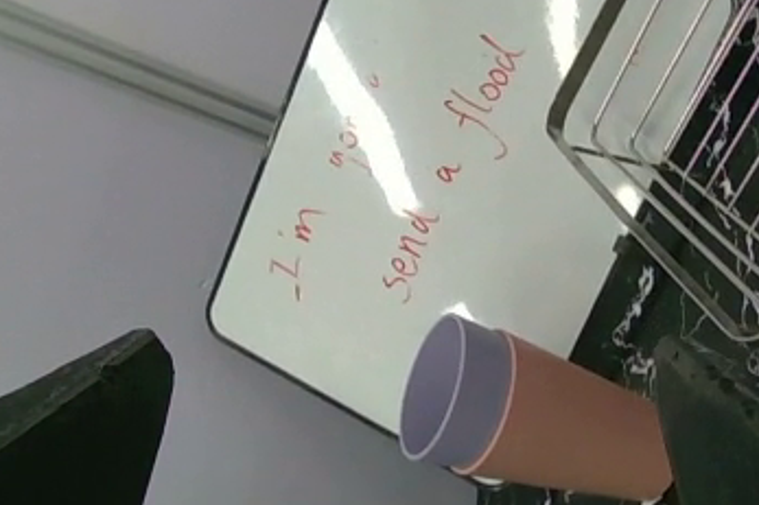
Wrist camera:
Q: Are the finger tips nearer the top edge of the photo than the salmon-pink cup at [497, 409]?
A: Yes.
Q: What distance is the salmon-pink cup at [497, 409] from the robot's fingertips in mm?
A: 328 mm in a straight line.
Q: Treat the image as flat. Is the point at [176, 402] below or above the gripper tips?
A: The point at [176, 402] appears below the gripper tips in the image.
